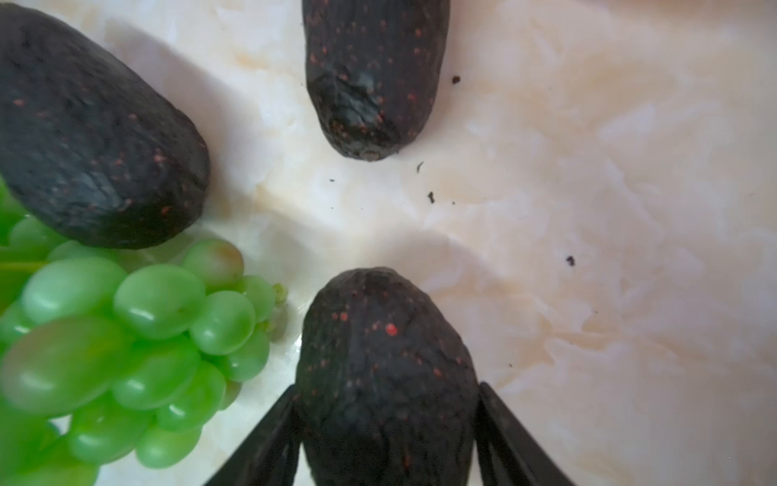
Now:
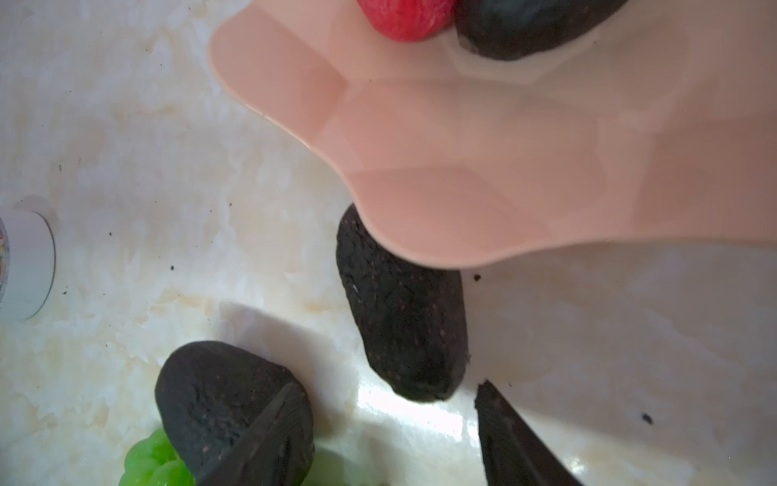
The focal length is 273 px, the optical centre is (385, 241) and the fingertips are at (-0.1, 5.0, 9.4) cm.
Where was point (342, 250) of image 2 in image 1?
out of view
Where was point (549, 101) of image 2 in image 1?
out of view
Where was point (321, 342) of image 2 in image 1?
[244, 106]
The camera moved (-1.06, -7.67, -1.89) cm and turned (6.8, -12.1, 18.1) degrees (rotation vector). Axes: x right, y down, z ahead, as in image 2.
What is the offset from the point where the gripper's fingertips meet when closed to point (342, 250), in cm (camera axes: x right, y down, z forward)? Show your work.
Same point in image 1: out of view, so can't triangulate
Depth ≈ 10.9 cm
Right of the camera = (x − centre x) × depth / focal length = (342 − 385) × 10.9 / 273 = -1.7 cm
Down from the camera = (y − centre y) × depth / focal length = (250 − 241) × 10.9 / 273 = 0.4 cm
Offset = (right, down, depth) − fingertips = (-1.7, 0.4, 10.9) − (-0.1, 5.0, 9.4) = (-1.6, -4.6, 1.5) cm
Is that point where the fingertips would close? no
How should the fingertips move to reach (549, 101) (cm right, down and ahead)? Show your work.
Same point in image 1: out of view, so can't triangulate
Depth ≈ 12.1 cm
Right of the camera ≈ 7.3 cm
Down from the camera ≈ -5.9 cm
Offset = (right, down, depth) − fingertips = (7.3, -5.9, 12.1) − (-0.1, 5.0, 9.4) = (7.4, -10.9, 2.7) cm
Is that point where the fingertips would close? no
